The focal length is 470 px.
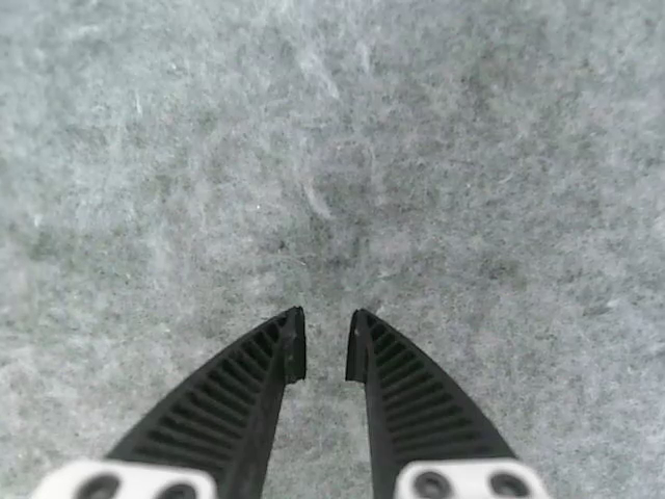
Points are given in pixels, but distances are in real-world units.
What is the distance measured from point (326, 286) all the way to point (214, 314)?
35 mm

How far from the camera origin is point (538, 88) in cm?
13.6

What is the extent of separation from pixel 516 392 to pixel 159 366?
11.1cm

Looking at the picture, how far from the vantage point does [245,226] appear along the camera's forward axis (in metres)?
0.140

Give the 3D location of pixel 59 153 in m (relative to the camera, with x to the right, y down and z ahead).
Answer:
(-0.077, -0.026, 0.137)

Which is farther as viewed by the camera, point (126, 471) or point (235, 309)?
point (235, 309)

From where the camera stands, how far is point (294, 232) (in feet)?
0.461

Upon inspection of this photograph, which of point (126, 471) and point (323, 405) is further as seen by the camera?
point (323, 405)

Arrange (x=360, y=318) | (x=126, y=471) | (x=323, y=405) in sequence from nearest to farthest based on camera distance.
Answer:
(x=126, y=471)
(x=360, y=318)
(x=323, y=405)

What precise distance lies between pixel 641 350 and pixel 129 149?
167 mm

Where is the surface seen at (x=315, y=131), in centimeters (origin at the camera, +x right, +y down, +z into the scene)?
(-0.3, -3.3, 13.6)

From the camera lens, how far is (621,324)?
0.480 ft

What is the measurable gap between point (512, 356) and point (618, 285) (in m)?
0.038

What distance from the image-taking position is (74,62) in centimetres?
13.3

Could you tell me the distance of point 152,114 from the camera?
0.445 feet

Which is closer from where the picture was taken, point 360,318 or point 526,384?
point 360,318

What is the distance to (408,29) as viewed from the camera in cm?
13.3

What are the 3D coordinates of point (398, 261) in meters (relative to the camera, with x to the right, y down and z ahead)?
(0.022, 0.005, 0.142)

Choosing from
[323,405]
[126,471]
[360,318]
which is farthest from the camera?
[323,405]

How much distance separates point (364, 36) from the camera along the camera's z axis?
133 mm

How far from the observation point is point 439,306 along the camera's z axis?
0.144 meters

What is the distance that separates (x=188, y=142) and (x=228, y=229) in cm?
2.7

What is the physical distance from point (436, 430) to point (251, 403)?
36mm
